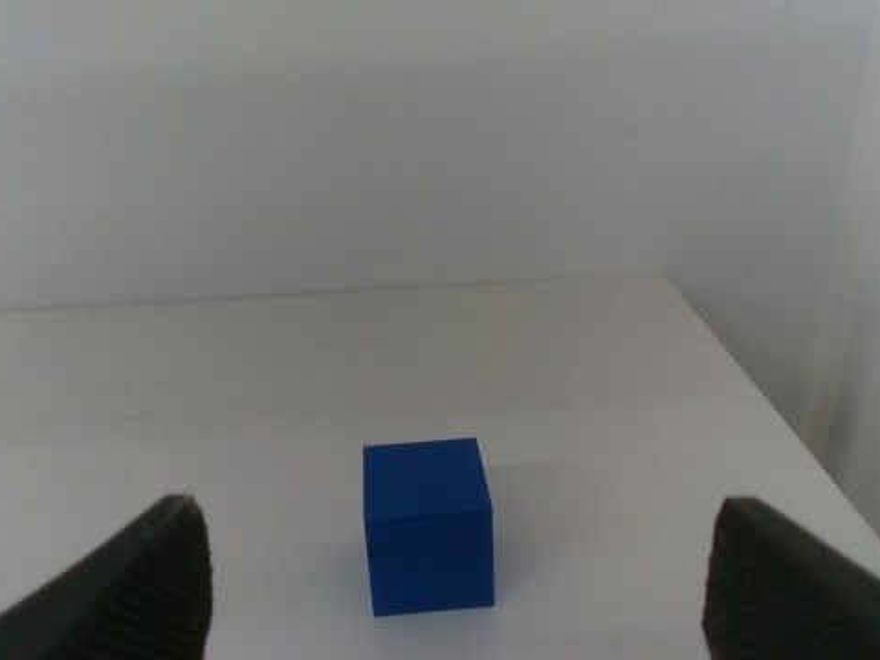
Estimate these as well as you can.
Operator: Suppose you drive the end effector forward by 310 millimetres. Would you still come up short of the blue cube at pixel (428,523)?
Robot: no
